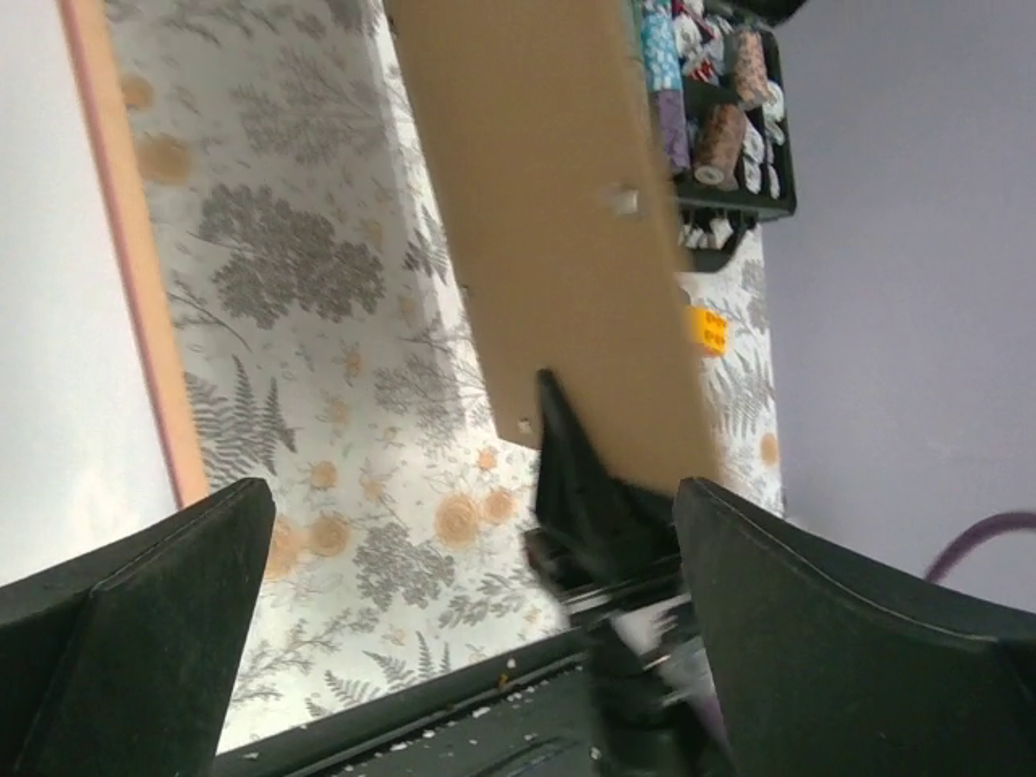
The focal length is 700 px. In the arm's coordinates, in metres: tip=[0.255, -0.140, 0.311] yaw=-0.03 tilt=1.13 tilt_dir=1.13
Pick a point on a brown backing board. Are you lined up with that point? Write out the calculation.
Brown backing board: pixel (505, 149)
Spot straight below the gripper: (123, 472)
Offset right in the image: about 0.110 m
Offset up in the image: about 0.149 m
Image right, in the arm's axes = (cos(yaw), sin(yaw)) = (cos(-0.03), sin(-0.03)) = (1.000, -0.030)
Image up, in the arm's axes = (-sin(yaw), cos(yaw)) = (0.030, 1.000)
Move = offset right * image right + offset up * image up = 0.110 * (1.000, -0.030) + 0.149 * (0.030, 1.000) = (0.114, 0.146) m
Target = tip + move = (0.255, -0.140) + (0.114, 0.146) = (0.369, 0.006) m
Length of the move = sqrt(0.114^2 + 0.146^2) = 0.185 m
Lined up (within 0.02 m)? 0.185 >= 0.02, so no
